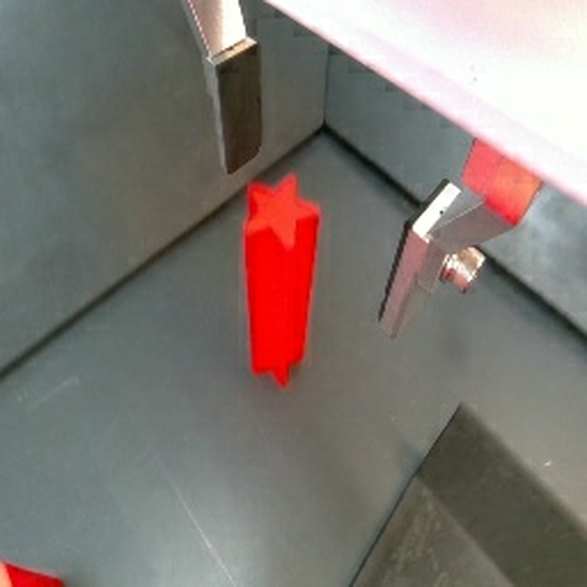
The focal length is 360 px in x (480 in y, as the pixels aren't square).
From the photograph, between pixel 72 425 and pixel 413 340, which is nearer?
pixel 72 425

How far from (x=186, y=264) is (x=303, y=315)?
4.48 inches

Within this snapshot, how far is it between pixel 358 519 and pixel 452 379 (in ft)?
0.318

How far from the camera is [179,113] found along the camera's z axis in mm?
271

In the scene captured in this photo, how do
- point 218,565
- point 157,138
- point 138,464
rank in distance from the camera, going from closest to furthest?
1. point 218,565
2. point 138,464
3. point 157,138

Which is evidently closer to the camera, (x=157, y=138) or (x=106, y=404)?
(x=106, y=404)

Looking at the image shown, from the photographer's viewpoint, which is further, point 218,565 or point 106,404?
point 106,404

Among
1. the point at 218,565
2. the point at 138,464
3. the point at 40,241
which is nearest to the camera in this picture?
the point at 218,565

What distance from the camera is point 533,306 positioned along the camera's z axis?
0.886ft

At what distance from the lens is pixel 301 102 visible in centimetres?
32.8

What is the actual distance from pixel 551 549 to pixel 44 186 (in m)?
0.323

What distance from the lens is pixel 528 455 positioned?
0.218 meters

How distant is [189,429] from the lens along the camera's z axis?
0.217 metres

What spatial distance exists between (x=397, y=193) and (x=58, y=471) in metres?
0.296

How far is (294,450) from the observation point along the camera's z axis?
214 mm

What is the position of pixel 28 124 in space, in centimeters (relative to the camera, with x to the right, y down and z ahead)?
(-16.1, -8.0, 22.1)

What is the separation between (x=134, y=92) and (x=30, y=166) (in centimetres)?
7.6

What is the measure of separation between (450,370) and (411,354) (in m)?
0.027

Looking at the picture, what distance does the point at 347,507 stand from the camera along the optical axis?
0.201 meters

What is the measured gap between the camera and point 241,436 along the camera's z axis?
21.7 centimetres

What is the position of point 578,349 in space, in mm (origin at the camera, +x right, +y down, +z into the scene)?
(209, 29, 254)

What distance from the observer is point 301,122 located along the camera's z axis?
335 millimetres

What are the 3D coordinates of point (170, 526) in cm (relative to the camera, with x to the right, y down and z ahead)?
(-6.3, 9.4, 19.3)
